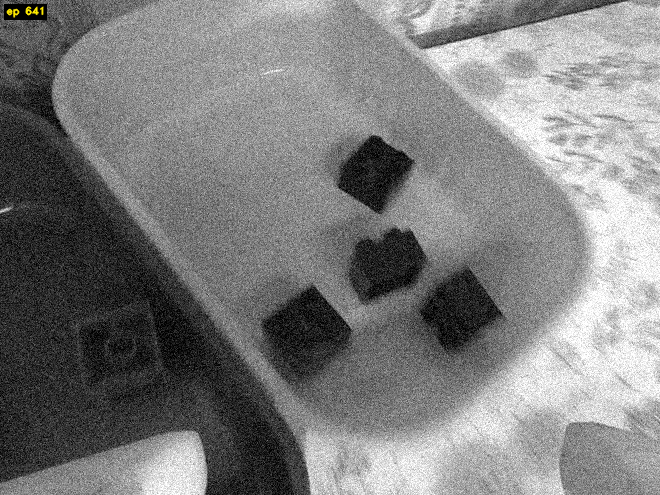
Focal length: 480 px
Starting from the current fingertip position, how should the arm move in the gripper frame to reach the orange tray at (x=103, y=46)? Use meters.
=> left 0.131, then up 0.073, then forward 0.178
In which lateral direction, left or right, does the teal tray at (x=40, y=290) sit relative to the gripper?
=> left
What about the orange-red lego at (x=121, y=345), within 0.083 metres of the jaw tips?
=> no
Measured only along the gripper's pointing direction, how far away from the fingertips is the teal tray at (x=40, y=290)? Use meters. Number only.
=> 0.136
